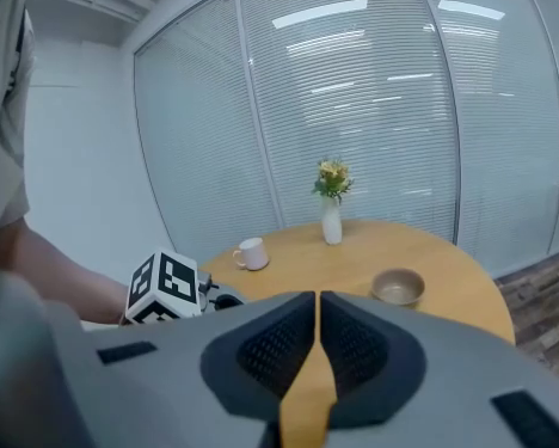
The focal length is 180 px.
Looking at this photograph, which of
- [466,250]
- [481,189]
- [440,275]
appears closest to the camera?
[440,275]

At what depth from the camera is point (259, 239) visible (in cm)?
66.0

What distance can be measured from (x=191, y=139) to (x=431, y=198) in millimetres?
1541

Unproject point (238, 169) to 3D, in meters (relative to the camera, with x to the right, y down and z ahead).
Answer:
(-0.259, -0.330, 1.081)

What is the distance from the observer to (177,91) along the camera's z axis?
1.015 meters

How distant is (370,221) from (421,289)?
1.664 feet

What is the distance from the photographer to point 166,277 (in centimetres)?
19.0

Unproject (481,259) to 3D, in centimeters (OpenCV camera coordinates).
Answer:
(132.8, 29.5, 74.4)

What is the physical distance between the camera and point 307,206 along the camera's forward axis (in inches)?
40.71

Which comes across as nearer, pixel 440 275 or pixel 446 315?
pixel 446 315

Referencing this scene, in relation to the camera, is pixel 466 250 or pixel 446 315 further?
pixel 466 250

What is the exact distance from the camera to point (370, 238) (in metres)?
0.627

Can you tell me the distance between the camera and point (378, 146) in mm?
769

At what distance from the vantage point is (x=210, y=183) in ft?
3.904

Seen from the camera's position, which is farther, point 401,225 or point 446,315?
point 401,225

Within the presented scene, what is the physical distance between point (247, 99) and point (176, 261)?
100.7 centimetres

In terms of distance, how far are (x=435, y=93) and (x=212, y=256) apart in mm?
1835

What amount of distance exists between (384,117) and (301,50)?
57.2 centimetres

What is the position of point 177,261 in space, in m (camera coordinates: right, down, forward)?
(-0.127, 0.047, 0.217)

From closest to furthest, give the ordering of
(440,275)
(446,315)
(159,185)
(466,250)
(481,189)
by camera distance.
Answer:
(446,315) → (440,275) → (481,189) → (466,250) → (159,185)

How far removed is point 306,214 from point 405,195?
1.905 ft

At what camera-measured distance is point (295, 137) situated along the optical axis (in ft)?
2.959

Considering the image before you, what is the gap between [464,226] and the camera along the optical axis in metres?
0.726
